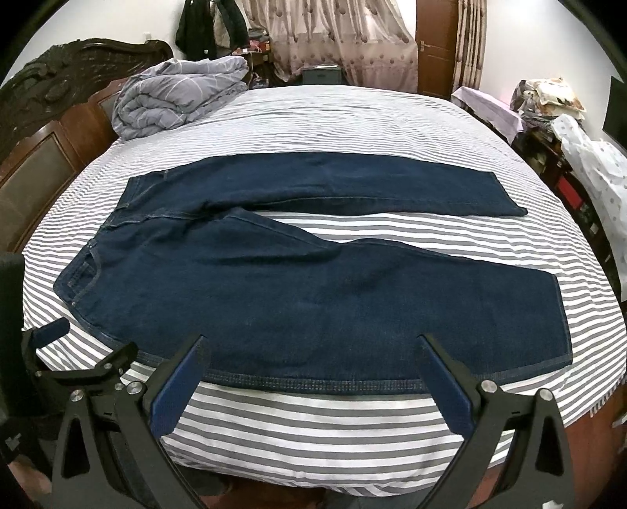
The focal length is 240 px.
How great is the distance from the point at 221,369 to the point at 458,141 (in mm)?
836

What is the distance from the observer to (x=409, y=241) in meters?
0.303

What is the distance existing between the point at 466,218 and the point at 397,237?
16.1 cm

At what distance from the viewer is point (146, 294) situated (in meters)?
0.247

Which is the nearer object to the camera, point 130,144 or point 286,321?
point 286,321

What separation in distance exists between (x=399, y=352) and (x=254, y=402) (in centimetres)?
14.6

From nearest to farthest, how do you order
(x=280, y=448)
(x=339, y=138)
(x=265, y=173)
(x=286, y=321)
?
(x=280, y=448) → (x=286, y=321) → (x=265, y=173) → (x=339, y=138)

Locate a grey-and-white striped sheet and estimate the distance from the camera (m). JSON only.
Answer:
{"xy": [313, 430], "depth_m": 0.177}

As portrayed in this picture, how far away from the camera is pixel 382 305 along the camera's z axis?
0.787 feet

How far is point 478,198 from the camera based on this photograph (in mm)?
378

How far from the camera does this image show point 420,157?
19.46 inches

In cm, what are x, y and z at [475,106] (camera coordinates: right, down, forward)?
(173.1, -166.3, 165.5)

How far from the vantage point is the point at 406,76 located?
2.317m

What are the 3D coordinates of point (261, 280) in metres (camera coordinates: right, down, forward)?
(-0.053, 0.018, 0.259)

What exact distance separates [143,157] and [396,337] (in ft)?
2.899

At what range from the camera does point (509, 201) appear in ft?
1.255

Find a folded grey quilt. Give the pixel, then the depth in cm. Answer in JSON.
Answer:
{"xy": [175, 94], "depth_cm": 68.9}

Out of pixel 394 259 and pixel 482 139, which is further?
pixel 482 139

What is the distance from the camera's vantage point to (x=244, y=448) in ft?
0.540
